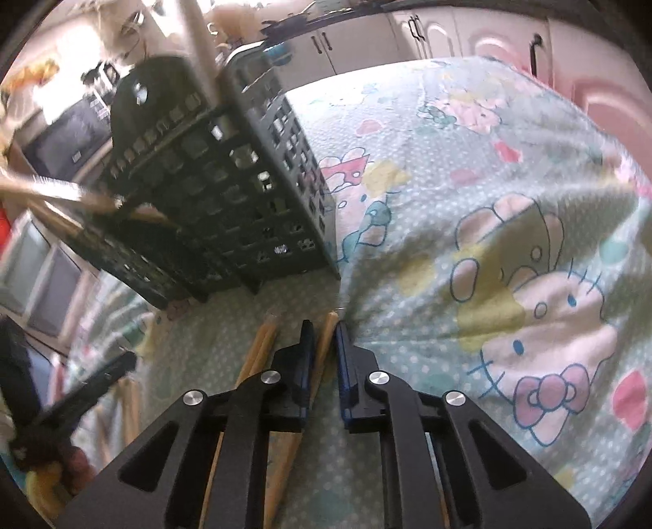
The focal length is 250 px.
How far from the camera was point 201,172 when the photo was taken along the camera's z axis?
0.281ft

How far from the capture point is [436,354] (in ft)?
0.305

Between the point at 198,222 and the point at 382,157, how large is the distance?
5.66 inches

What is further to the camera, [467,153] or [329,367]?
[467,153]

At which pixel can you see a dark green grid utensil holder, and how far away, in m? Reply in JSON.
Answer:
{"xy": [212, 195], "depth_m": 0.096}

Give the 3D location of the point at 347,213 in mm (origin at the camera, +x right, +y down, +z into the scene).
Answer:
(15, -34, 156)

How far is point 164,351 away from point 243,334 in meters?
0.078

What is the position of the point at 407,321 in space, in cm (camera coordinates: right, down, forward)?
(3.7, 2.4, 10.5)

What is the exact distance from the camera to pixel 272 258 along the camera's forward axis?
133mm

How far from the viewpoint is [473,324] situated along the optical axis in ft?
0.301

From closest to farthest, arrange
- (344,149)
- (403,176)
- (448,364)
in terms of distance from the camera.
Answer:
(448,364)
(403,176)
(344,149)

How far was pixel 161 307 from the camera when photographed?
173 millimetres

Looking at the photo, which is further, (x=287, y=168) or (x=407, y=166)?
(x=407, y=166)

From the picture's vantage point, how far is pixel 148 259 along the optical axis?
128 mm

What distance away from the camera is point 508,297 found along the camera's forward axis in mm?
91

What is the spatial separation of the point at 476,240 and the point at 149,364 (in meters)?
0.233

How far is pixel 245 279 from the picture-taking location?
143mm
